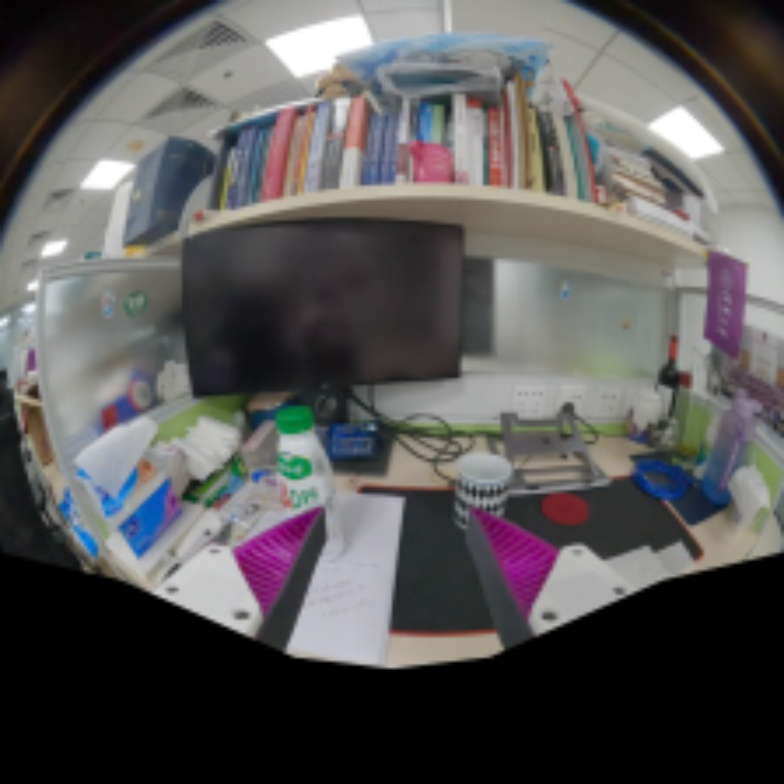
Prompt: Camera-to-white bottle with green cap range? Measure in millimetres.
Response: 296

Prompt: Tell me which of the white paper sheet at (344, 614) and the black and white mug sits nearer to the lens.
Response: white paper sheet

